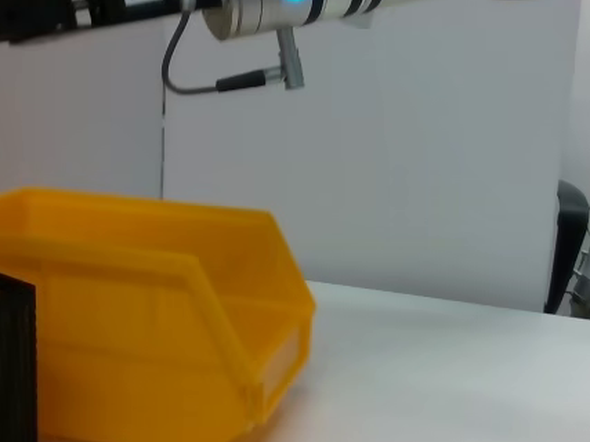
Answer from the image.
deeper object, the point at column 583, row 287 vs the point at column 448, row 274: the point at column 583, row 287
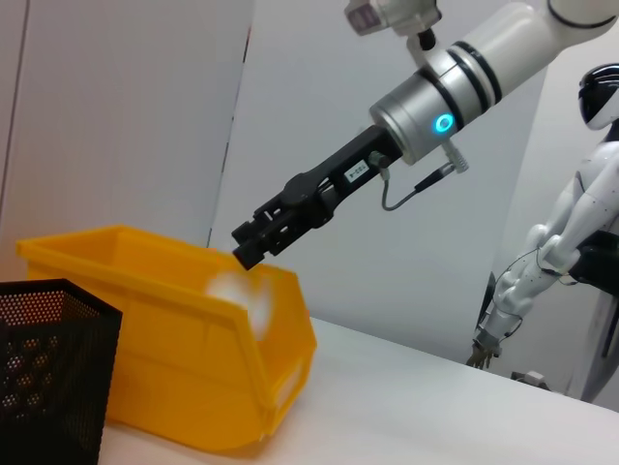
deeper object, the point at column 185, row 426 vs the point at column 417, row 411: the point at column 417, row 411
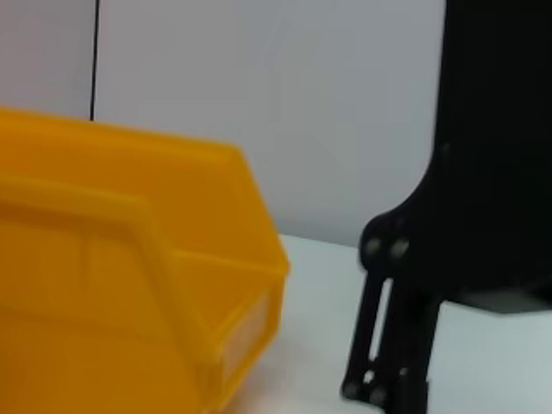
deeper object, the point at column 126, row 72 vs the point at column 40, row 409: the point at column 126, row 72
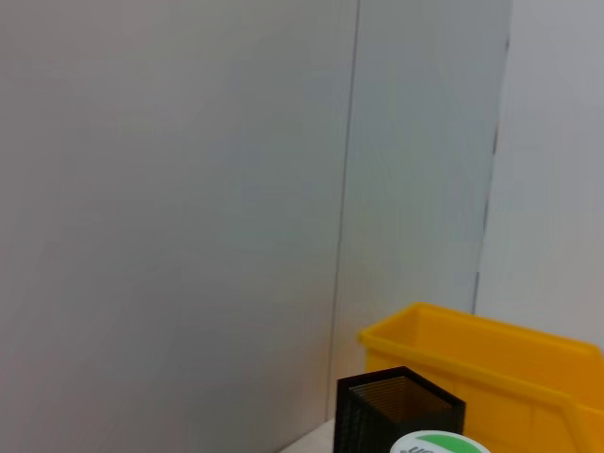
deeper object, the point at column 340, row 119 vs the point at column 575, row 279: the point at column 575, row 279
